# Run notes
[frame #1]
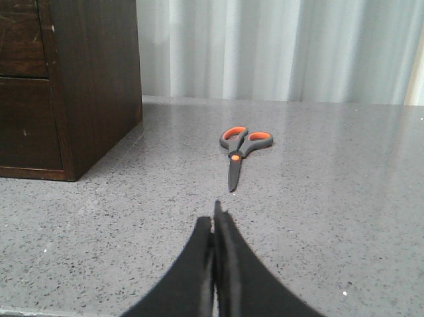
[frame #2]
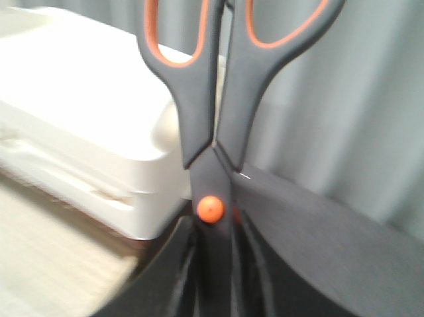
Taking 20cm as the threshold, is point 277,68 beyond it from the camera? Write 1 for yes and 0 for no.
0

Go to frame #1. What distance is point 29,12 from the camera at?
Maybe 29.3cm.

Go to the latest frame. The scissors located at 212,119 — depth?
I'd say 11.0cm.

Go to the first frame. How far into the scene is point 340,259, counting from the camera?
Approximately 25.6cm.

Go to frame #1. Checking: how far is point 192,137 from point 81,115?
It comes to 19.0cm.

